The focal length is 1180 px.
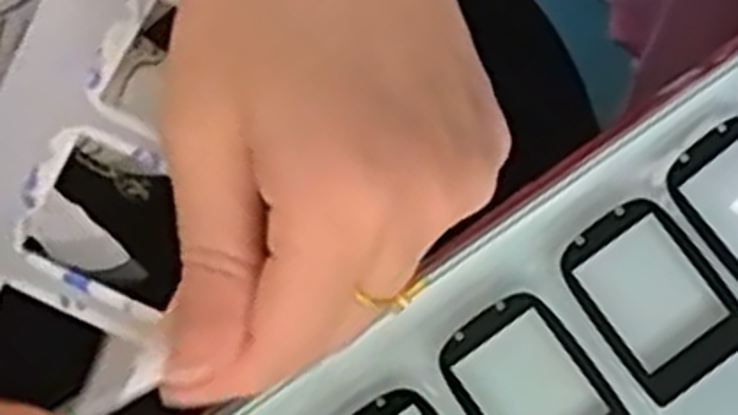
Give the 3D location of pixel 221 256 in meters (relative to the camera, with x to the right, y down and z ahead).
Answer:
(-0.032, 0.011, 0.259)

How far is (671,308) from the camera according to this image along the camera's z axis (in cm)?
32.2

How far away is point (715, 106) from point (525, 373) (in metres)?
0.09

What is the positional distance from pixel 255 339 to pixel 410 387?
0.08 meters

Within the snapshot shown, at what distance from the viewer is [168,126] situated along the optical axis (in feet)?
0.86

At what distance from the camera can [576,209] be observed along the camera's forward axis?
328 millimetres

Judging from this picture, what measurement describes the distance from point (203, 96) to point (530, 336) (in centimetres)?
12.1

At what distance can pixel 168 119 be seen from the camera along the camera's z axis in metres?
0.26

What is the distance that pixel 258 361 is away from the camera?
0.26m

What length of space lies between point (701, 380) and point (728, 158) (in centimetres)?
6.3

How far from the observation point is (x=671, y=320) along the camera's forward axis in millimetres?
322

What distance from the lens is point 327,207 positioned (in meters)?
0.24

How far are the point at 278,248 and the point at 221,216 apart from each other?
0.02m

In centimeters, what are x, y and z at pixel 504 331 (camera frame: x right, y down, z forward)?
(3.7, 3.4, 32.3)

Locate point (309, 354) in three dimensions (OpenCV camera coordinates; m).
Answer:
(-0.013, 0.033, 0.265)

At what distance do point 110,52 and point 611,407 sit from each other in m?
0.16

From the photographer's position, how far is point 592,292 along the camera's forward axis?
1.060ft

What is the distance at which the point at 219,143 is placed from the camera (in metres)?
0.25
